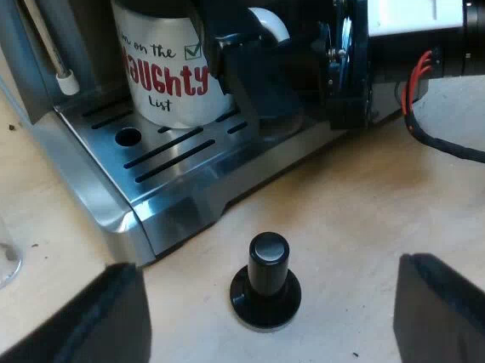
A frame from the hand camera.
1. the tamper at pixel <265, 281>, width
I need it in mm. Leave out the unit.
46
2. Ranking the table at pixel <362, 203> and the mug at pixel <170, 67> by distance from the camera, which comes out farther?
table
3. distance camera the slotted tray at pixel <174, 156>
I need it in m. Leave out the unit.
0.366
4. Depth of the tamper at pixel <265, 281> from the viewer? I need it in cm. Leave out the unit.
32.0
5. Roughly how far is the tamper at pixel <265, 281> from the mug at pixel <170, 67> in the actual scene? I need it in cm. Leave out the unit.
15.1
